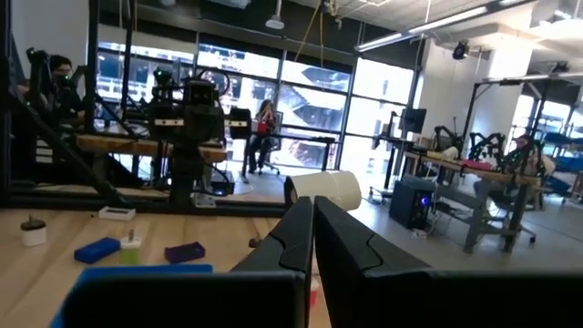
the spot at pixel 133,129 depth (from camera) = 184.7 centimeters
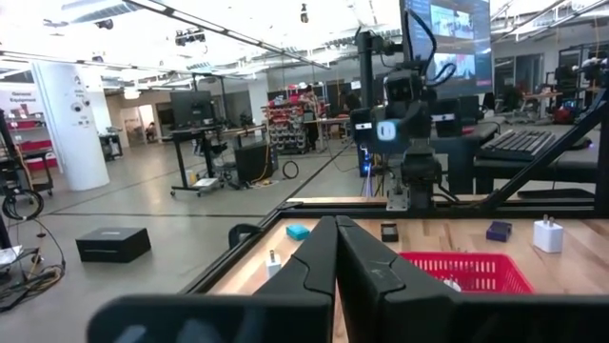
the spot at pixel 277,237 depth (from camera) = 71.9 centimeters
